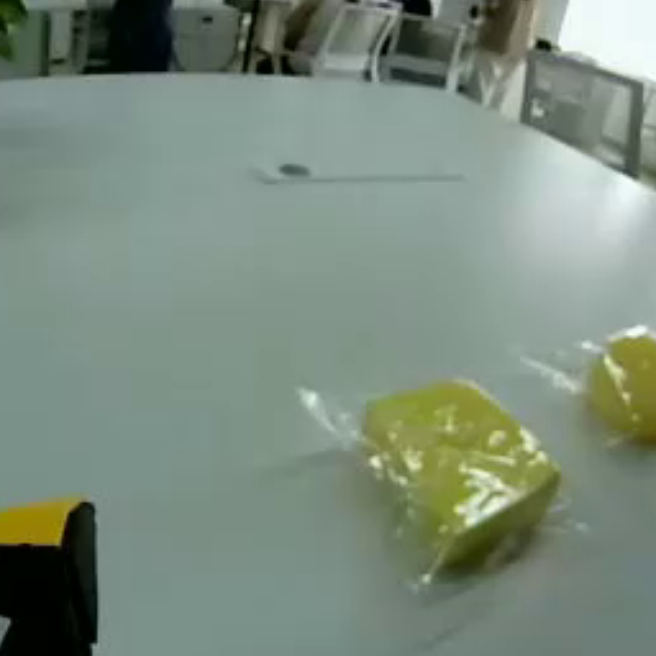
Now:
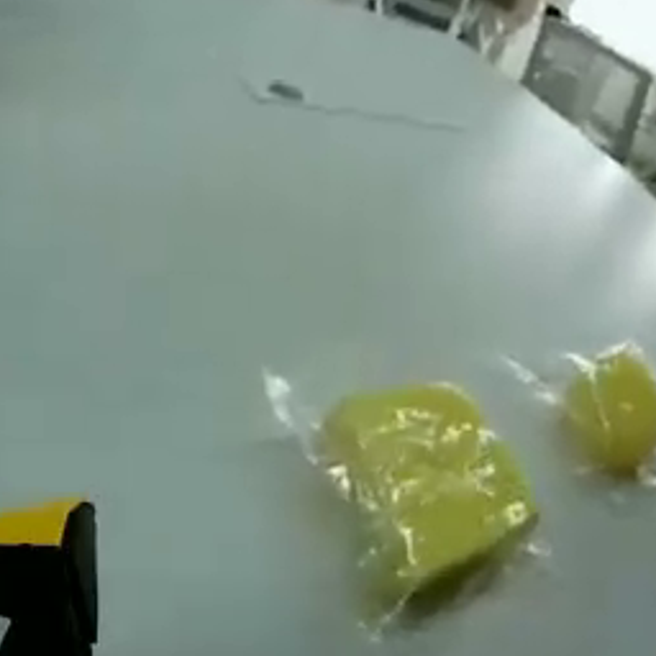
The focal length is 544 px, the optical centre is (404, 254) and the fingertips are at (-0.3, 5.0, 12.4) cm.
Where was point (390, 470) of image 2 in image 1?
[417, 454]
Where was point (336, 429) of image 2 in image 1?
[370, 429]
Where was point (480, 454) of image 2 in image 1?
[499, 433]
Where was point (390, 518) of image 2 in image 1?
[419, 493]
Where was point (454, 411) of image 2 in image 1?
[471, 401]
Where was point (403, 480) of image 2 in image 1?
[429, 462]
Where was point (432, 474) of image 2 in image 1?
[454, 453]
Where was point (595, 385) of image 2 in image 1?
[611, 367]
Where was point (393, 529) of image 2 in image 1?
[423, 502]
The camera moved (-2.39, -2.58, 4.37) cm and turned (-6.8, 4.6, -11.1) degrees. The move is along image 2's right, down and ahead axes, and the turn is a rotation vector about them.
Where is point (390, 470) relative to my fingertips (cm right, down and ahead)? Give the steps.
Same point in image 1: (417, 454)
Lens distortion: small
With the camera's turn undone = (417, 454) rotated by (6.8, -4.6, 11.1) degrees = (342, 379)
Shift in y = 379 - 470 = -91 px
Pixels from centre = 379 - 254 = 125 px
Depth = (focal length · move down - pixels from centre · move ahead) / shift = (544 · (-2.58) - 125 · 4.37) / (-91) = (-1403.52 - 546.25) / (-91) = -1949.77 / (-91) = 21.4 cm
Right of the camera ≈ -0.6 cm
Down from the camera ≈ 9.0 cm
From the fingertips = (right, down, depth) - fingertips = (-0.6, 9.0, 21.4) - (-0.3, 5.0, 12.4) = (-0.3, 4.0, 9.0) cm
Between the fingers? no
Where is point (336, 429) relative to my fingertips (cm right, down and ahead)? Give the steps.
Same point in image 1: (370, 429)
Lens distortion: small
With the camera's turn undone = (370, 429) rotated by (6.8, -4.6, 11.1) degrees = (301, 348)
Shift in y = 348 - 429 = -81 px
Pixels from centre = 348 - 254 = 94 px
Depth = (focal length · move down - pixels from centre · move ahead) / shift = (544 · (-2.58) - 94 · 4.37) / (-81) = (-1403.52 - 410.78) / (-81) = -1814.3 / (-81) = 22.4 cm
Right of the camera ≈ -2.9 cm
Down from the camera ≈ 7.5 cm
From the fingertips = (right, down, depth) - fingertips = (-2.9, 7.5, 22.4) - (-0.3, 5.0, 12.4) = (-2.6, 2.5, 10.0) cm
Between the fingers? no
